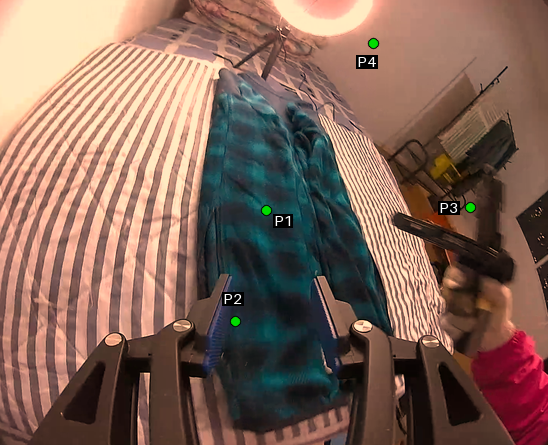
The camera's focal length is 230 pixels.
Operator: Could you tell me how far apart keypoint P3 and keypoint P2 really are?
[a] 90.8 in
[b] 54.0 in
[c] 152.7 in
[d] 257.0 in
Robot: [c]
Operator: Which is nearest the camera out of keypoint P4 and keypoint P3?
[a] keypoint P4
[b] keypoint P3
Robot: [a]
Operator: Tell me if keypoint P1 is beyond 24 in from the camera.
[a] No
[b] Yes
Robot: [a]
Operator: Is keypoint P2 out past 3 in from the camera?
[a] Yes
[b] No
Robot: [a]
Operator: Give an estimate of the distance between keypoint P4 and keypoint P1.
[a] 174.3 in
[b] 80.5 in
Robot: [b]
